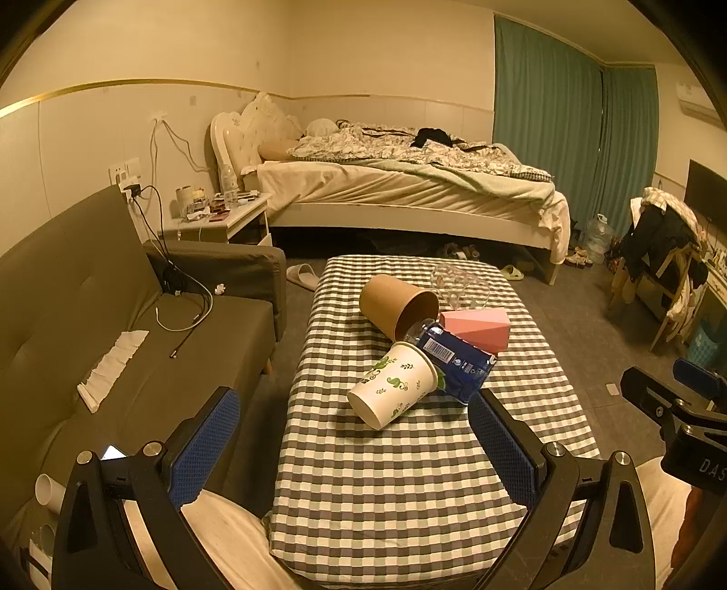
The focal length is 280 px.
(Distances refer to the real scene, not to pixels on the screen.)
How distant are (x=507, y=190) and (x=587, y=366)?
985 mm

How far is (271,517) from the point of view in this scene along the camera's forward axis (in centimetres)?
20.2

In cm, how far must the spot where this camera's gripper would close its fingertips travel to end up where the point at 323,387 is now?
21.3

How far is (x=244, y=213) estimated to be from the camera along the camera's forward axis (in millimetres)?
1076

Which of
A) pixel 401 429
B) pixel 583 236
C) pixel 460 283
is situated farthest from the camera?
pixel 583 236

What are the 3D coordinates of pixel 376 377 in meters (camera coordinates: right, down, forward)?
(0.024, 0.067, 0.277)

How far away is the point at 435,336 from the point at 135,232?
98.5cm

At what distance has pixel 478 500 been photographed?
0.690 ft

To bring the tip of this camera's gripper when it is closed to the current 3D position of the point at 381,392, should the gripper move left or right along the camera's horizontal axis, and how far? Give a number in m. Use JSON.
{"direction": "right", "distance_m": 0.028}

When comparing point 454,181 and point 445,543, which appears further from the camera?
point 454,181

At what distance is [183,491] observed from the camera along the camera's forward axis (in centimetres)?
5.9

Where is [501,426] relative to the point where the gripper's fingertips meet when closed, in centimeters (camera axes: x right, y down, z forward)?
(5.0, 0.4, -5.2)

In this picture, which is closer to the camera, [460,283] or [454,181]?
[460,283]

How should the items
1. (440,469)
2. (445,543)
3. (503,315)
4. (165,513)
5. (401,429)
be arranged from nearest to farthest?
1. (165,513)
2. (445,543)
3. (440,469)
4. (401,429)
5. (503,315)

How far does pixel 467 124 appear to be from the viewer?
2180 mm

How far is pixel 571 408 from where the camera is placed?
11.14 inches

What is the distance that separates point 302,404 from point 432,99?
9.626 ft

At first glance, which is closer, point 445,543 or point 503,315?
point 445,543

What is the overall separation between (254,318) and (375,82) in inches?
103.13

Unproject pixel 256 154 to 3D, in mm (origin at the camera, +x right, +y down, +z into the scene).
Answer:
(-618, -1006, 1519)

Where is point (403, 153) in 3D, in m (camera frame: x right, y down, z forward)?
(0.284, -0.887, 1.370)

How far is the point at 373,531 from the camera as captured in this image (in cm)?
19.5

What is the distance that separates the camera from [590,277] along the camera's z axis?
1658 millimetres

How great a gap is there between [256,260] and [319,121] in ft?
5.125

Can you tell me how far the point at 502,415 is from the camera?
0.082m

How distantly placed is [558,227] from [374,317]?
1557 mm

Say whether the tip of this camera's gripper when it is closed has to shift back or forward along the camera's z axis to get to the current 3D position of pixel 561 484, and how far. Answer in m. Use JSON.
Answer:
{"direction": "back", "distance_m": 0.084}
